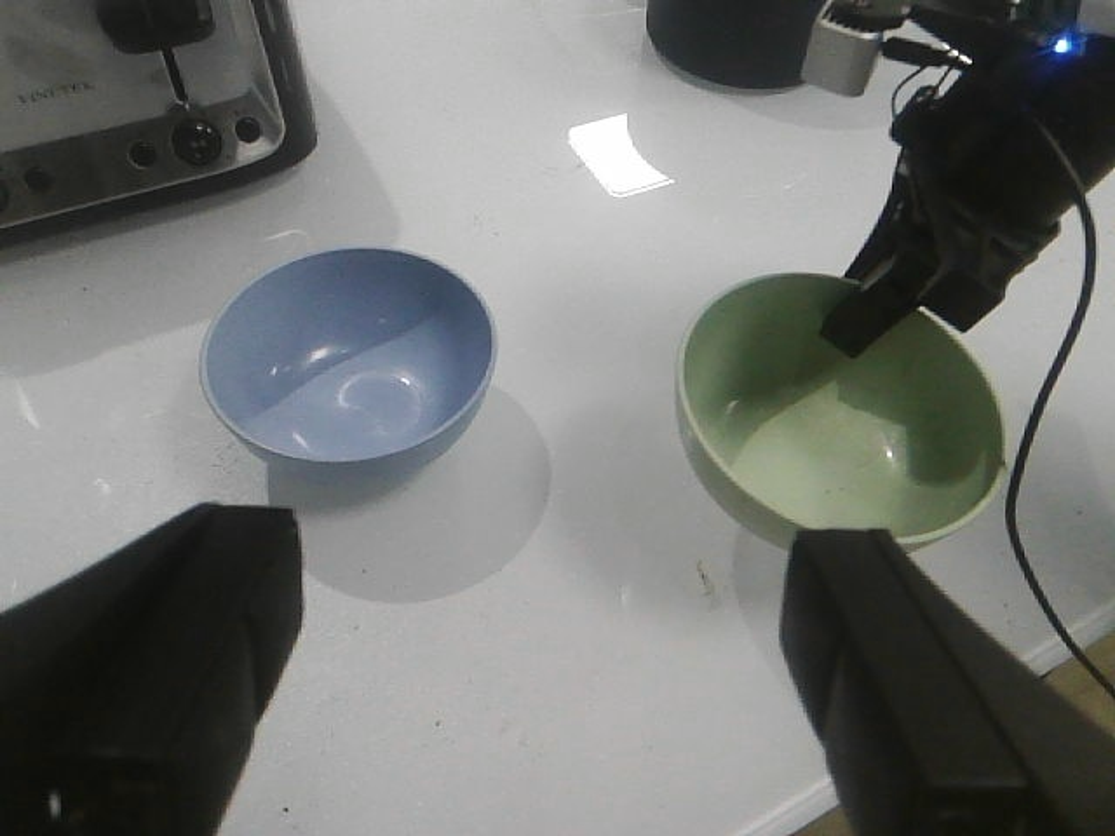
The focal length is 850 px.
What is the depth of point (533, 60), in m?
0.676
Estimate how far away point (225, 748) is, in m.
0.084
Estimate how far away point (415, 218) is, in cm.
54.9
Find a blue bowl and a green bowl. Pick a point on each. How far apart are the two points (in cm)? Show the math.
Blue bowl: at (354, 356), depth ≈ 45.7 cm
Green bowl: at (804, 436), depth ≈ 40.1 cm
Difference in the image plane ≈ 22.7 cm
Depth difference = 45.7 - 40.1 = 5.6 cm
Distance = √(difference in the image plane² + depth difference²) = √(22.7² + 5.6²) = 23.4 cm
